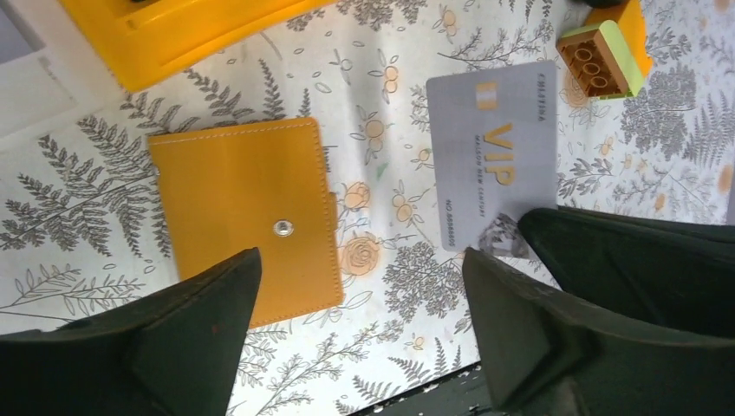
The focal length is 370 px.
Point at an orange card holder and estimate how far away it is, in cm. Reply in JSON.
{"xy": [246, 197], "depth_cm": 19.1}
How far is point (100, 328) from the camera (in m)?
0.068
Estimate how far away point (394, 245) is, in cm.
25.9
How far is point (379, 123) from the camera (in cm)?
23.7
